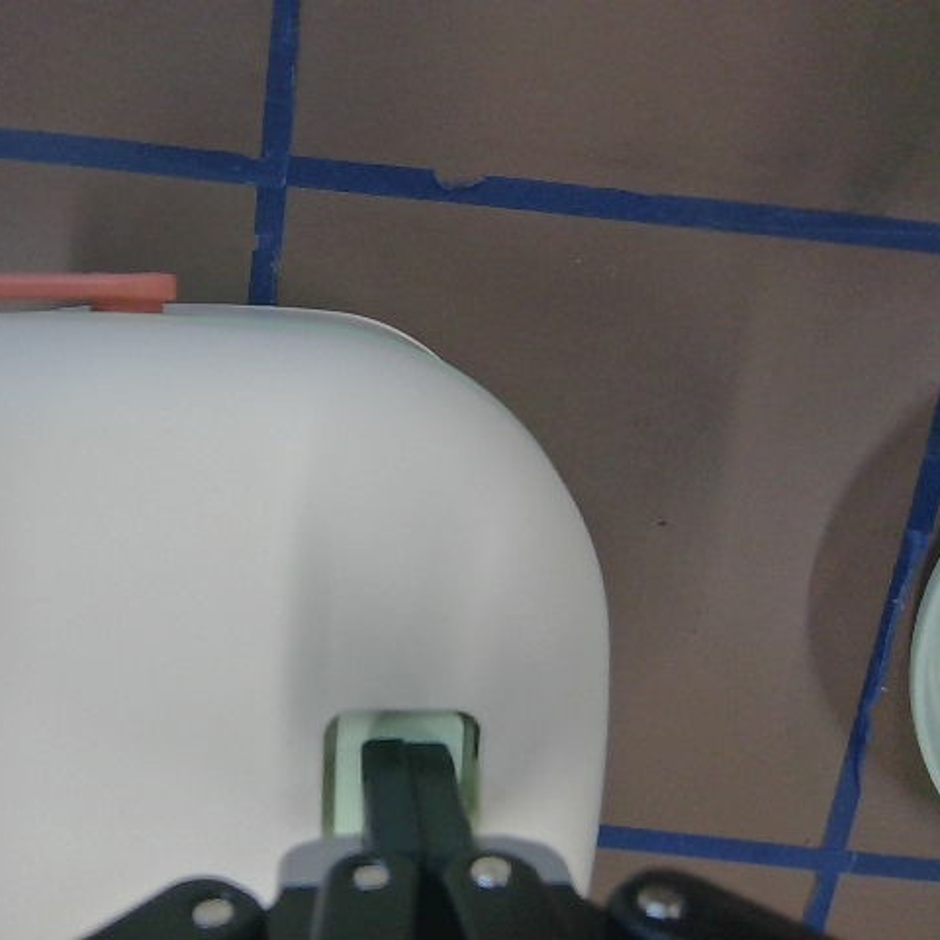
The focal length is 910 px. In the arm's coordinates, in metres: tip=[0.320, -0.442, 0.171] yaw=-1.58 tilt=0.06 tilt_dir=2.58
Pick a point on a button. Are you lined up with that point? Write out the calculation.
Button: at (345, 780)
Spot straight below the gripper: (384, 547)
Error right in the image ≈ -0.010 m
Error up in the image ≈ 0.007 m (measured parallel to the ground, though from here the point appears below the landing spot)
Image right, in the arm's axes = (cos(yaw), sin(yaw)) = (cos(-1.58), sin(-1.58)) = (-0.009, -1.000)
Image up, in the arm's axes = (-sin(yaw), cos(yaw)) = (1.000, -0.009)
Move = error right * image right + error up * image up = -0.010 * (-0.009, -1.000) + 0.007 * (1.000, -0.009) = (0.007, 0.010) m
Target = tip + move = (0.320, -0.442) + (0.007, 0.010) = (0.327, -0.432) m
Length of the move = sqrt(0.007^2 + 0.010^2) = 0.012 m
Lined up (within 0.02 m)? 0.012 < 0.02, so yes
